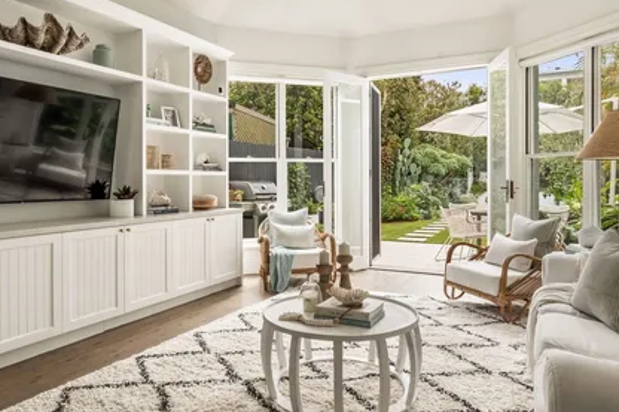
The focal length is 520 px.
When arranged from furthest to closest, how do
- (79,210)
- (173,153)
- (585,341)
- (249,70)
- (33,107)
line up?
(249,70), (173,153), (79,210), (33,107), (585,341)

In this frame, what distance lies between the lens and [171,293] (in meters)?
4.39

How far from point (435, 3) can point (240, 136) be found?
2621 mm

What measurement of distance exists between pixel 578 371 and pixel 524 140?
4.36 m

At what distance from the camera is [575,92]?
15.8 ft

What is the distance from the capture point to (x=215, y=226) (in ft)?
16.2

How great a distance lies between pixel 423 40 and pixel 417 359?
448 centimetres

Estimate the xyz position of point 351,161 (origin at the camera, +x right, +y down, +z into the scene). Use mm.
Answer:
(510, -548, 6313)

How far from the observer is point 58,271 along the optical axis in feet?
11.0

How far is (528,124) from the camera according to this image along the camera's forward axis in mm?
5336

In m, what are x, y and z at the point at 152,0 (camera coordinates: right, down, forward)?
(-1.47, -1.92, 4.75)

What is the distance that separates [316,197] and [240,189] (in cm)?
94

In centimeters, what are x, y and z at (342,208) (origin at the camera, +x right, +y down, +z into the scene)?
(40, 3, 626)

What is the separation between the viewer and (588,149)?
347 cm

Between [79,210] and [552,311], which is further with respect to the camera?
[79,210]

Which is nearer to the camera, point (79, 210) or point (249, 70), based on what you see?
point (79, 210)

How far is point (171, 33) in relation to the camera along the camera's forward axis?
4.57 meters

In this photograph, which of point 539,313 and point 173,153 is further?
point 173,153

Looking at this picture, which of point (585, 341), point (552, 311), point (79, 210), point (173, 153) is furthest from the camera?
point (173, 153)

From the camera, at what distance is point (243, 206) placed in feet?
19.6

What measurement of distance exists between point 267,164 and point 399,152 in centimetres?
493

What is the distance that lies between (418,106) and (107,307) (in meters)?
8.19

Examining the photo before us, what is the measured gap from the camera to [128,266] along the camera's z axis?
3.92m
